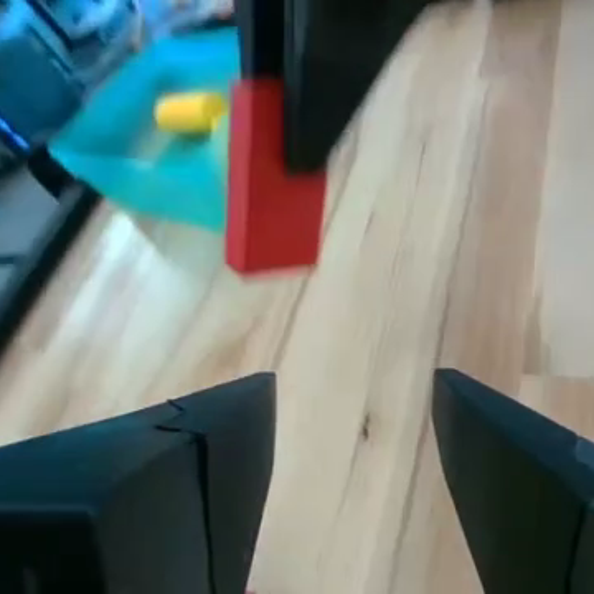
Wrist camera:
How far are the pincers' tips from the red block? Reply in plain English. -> 8.3 cm in a straight line.
